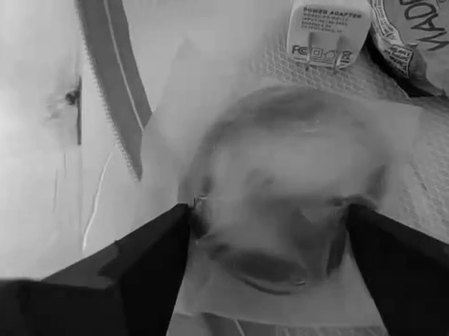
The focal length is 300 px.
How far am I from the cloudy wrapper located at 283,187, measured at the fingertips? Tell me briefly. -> It's 1.3 cm.
